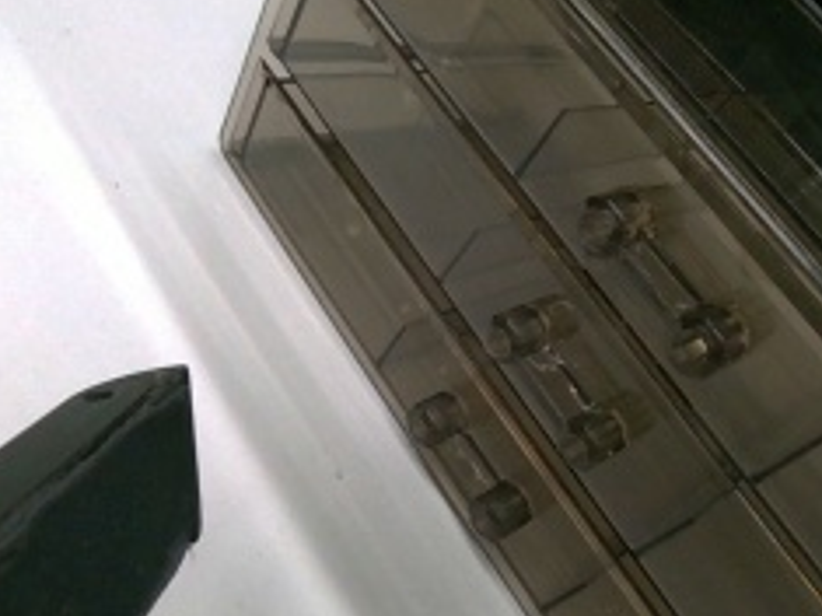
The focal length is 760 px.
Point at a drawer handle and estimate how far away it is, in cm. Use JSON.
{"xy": [711, 337], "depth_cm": 12.1}
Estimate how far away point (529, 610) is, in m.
0.18
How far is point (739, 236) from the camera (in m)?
0.12
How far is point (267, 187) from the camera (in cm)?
20.6
